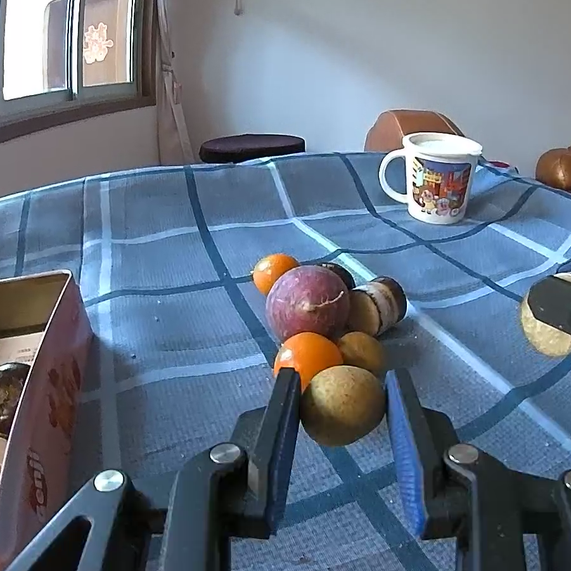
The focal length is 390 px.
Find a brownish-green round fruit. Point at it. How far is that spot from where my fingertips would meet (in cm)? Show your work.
Where the fingertips would meet: at (338, 379), depth ≈ 13.1 cm
Brownish-green round fruit: at (343, 397), depth ≈ 10.8 cm
Ahead = object depth − fingertip depth = 10.8 − 13.1 = -2.3 cm
Right of the fingertips ≈ 0.2 cm
Down from the fingertips ≈ -0.1 cm
Distance = √(ahead² + right² + down²) = √((-2.3)² + 0.2² + (-0.1)²) = 2.3 cm
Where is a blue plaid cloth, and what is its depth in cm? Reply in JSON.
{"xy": [161, 249], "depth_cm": 34.7}
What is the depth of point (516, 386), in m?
0.208
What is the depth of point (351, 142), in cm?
250.1
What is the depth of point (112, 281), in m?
0.289
